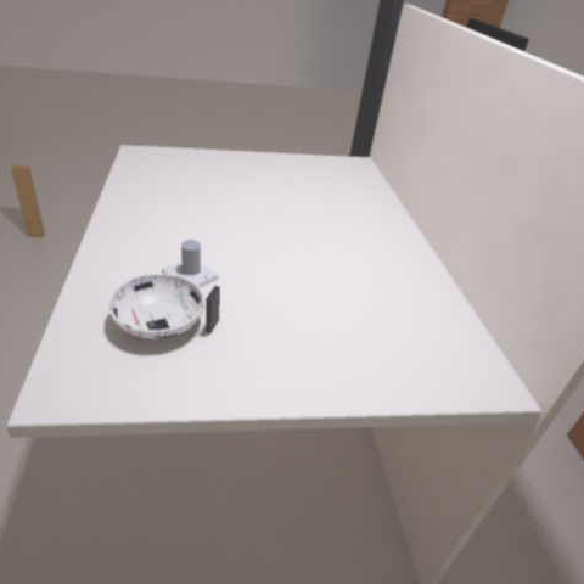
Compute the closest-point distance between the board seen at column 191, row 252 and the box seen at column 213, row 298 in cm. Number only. 9
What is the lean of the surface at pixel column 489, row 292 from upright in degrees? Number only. 0
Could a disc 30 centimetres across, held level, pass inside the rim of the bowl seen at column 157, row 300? No.
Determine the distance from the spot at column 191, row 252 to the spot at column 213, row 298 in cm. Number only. 16
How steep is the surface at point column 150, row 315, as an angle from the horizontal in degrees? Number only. 0
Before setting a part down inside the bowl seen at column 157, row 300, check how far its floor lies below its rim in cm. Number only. 4
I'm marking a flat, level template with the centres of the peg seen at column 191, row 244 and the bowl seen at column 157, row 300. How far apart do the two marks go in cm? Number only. 16
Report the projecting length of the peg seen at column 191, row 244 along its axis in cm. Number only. 6
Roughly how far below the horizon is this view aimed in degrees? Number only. 37
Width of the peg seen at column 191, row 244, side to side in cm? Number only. 4
